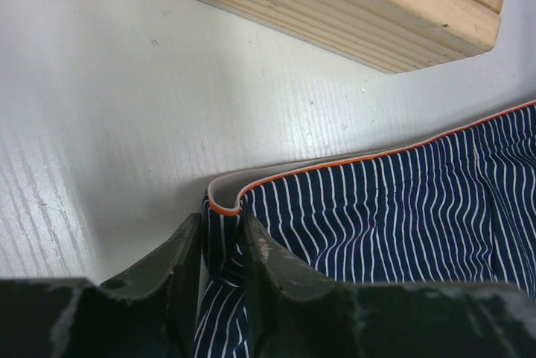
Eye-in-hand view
To center the gripper on the striped cloth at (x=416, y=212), go left or right? Right.
Estimate how much forward motion is left before the fingertips draw level with the striped cloth. 2.8 centimeters.
